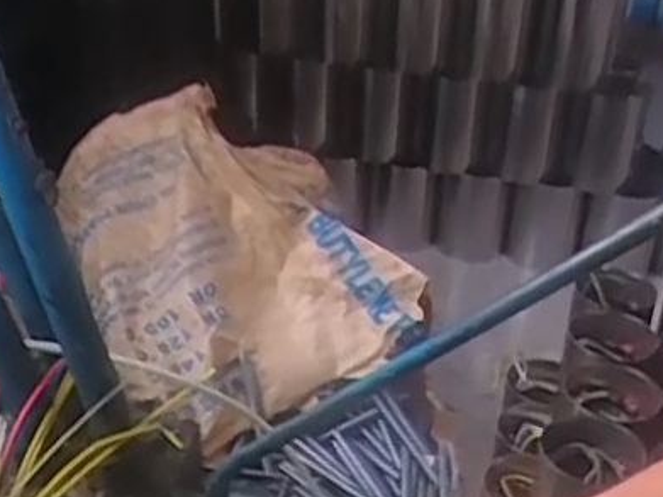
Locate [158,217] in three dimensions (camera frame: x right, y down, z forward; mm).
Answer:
(-195, -34, 1099)

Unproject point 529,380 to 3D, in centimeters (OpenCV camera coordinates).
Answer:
(23.3, 15.5, 113.8)

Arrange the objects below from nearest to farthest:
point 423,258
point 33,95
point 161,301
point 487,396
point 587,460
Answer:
1. point 587,460
2. point 161,301
3. point 487,396
4. point 33,95
5. point 423,258

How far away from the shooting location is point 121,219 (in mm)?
1107

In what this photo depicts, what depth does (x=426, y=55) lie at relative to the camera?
1594 mm

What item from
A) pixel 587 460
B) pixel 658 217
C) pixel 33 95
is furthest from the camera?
pixel 33 95

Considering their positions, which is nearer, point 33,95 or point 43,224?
point 43,224

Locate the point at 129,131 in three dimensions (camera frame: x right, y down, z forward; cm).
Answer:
(-24.2, -14.0, 117.2)

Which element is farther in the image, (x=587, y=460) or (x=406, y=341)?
(x=406, y=341)

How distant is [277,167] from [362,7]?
50.6 centimetres

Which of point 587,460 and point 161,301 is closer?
point 587,460

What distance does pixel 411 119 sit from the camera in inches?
65.43

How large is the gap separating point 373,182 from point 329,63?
0.702ft

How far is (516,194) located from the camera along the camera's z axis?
5.178 feet

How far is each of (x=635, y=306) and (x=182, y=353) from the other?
503mm

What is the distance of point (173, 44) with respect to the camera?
146.3 cm

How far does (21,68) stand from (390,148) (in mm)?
627

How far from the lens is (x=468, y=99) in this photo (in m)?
1.624

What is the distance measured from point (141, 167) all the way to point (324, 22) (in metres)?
0.590

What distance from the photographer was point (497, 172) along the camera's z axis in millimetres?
1706

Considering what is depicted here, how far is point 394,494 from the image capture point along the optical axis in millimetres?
1032

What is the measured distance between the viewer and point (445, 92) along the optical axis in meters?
1.616

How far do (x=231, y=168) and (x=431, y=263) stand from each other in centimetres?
70.6
